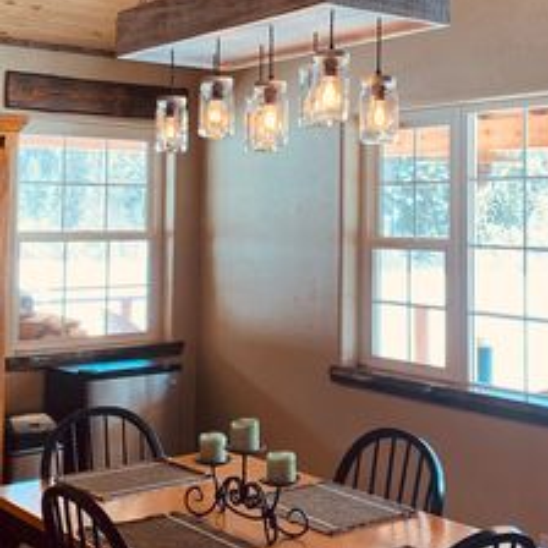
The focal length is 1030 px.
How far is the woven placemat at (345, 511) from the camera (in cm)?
282.6
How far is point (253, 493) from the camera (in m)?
2.771
